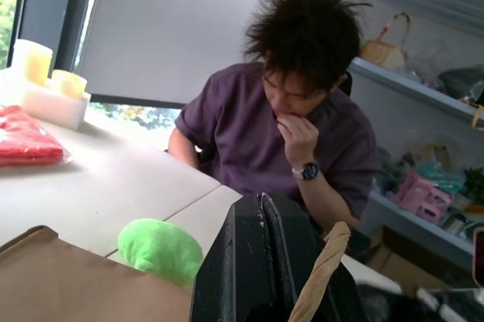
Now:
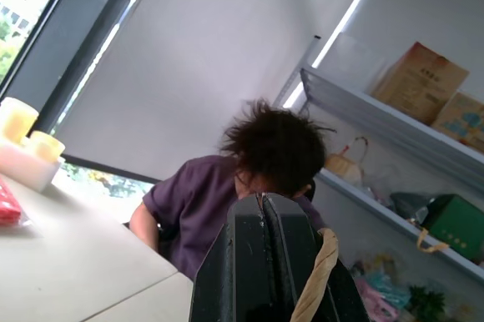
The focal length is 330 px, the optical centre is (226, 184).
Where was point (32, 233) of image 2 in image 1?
[77, 166]
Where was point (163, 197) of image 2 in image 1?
[194, 117]
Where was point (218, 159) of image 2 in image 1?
[242, 67]
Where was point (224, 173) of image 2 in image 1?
[251, 81]
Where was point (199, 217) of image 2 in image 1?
[233, 131]
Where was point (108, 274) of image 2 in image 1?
[155, 193]
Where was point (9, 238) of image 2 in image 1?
[58, 173]
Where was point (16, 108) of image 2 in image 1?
[30, 50]
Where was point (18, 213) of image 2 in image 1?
[60, 151]
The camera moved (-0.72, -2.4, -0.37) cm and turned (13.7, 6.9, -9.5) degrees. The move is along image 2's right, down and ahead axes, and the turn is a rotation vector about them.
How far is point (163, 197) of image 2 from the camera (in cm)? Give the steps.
Same point in image 1: (194, 117)
Lens distortion: small
Without the rotation = (194, 117) rotated by (-13.7, -6.9, 9.5) degrees = (159, 188)
Parallax in y = 188 - 197 = -9 px, too small to triangulate
Depth ≈ 97.6 cm
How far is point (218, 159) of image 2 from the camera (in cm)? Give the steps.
Same point in image 1: (242, 67)
Lens distortion: small
Without the rotation = (242, 67) rotated by (-13.7, -6.9, 9.5) degrees = (214, 151)
Parallax in y = 151 - 159 = -8 px, too small to triangulate
Depth ≈ 93.7 cm
